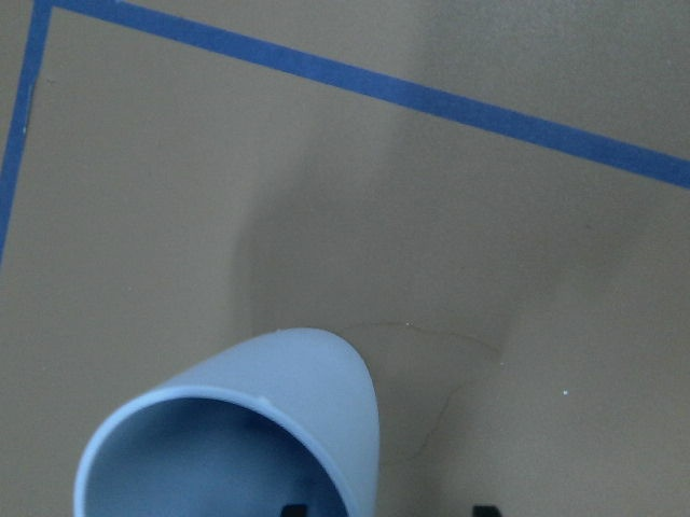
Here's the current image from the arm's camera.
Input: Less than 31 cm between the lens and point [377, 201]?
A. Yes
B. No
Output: A.
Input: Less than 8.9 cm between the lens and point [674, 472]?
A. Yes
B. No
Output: B.
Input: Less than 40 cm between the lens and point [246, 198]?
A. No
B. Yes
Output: B.
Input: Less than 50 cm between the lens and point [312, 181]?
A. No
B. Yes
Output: B.
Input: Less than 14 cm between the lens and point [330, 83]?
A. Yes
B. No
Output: B.
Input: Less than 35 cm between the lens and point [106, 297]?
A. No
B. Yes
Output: B.
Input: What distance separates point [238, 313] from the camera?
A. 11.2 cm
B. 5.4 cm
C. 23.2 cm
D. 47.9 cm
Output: C.
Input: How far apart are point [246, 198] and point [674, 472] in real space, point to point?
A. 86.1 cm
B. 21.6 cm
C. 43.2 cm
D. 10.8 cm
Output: B.
